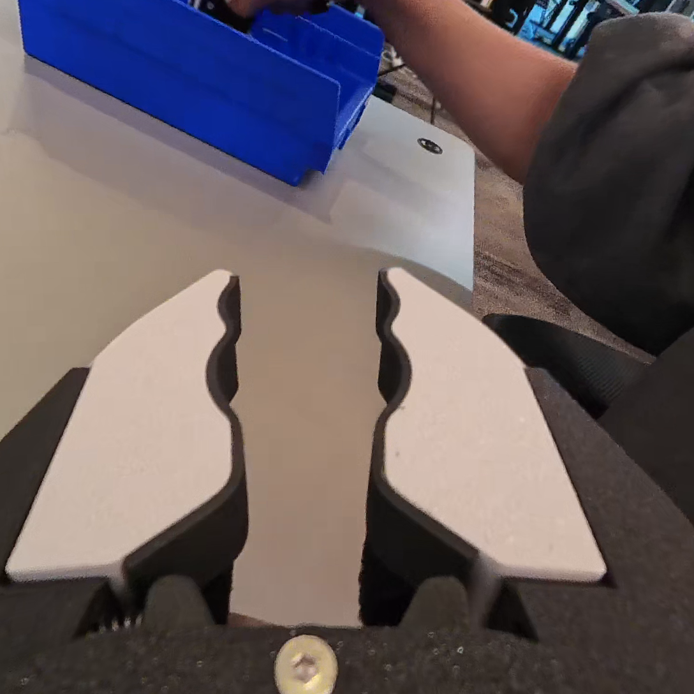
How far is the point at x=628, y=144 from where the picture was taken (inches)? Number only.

15.8

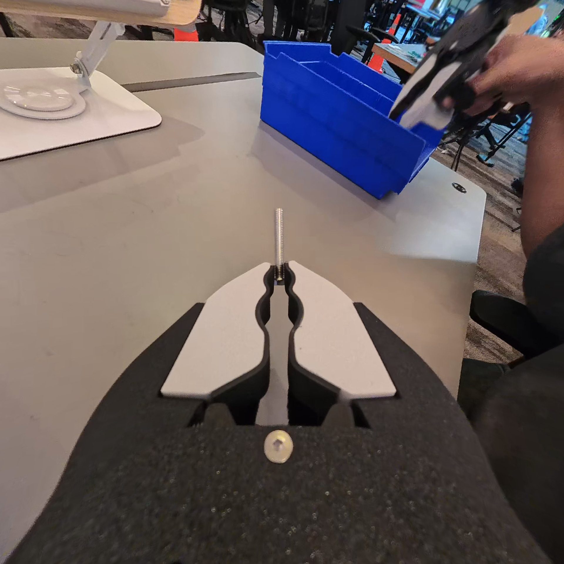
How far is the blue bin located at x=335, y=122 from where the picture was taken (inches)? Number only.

14.0

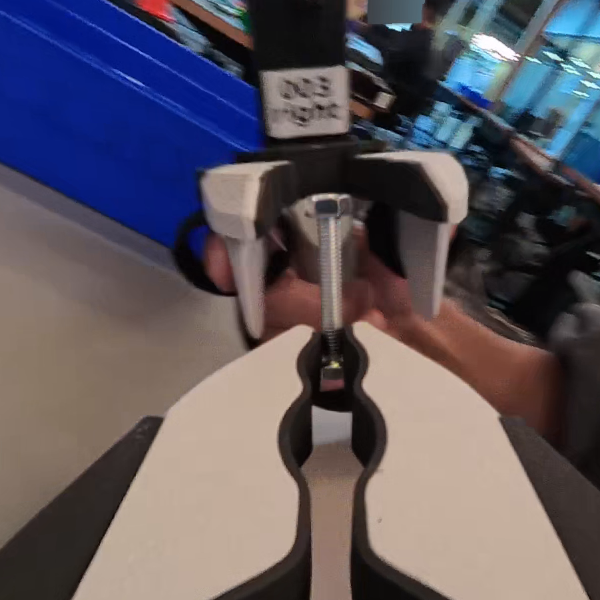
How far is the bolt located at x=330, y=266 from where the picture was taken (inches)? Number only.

5.2

